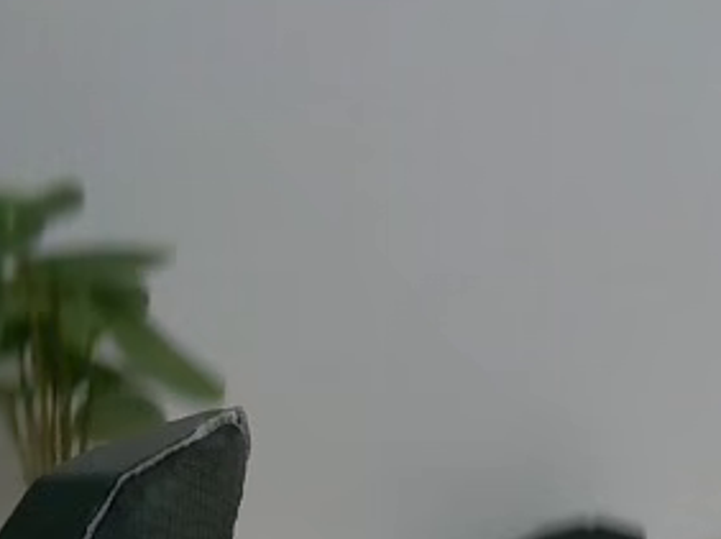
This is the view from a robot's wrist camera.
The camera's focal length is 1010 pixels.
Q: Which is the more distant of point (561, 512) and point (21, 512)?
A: When point (561, 512) and point (21, 512) are compared by camera distance, the farther is point (561, 512).
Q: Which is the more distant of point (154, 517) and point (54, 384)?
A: When point (154, 517) and point (54, 384) are compared by camera distance, the farther is point (54, 384).
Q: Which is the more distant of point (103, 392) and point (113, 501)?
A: When point (103, 392) and point (113, 501) are compared by camera distance, the farther is point (103, 392).
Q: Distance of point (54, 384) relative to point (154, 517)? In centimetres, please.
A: distance from point (154, 517) to point (54, 384) is roughly 43 cm
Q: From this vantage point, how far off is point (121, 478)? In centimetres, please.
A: The estimated depth of point (121, 478) from the camera is 8 cm.
